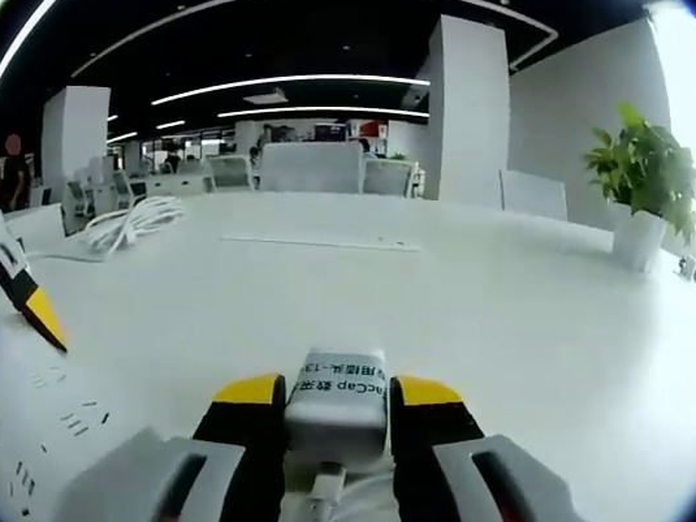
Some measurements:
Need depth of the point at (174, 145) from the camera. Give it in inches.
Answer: Around 169.7 inches.
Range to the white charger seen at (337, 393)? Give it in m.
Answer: Around 0.087 meters.
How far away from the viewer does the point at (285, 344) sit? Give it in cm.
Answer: Around 16.8 centimeters.
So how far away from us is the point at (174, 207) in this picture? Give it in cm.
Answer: Around 46.4 centimeters.
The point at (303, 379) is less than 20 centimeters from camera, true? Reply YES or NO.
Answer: YES.
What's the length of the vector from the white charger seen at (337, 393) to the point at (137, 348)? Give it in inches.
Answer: Around 5.8 inches.
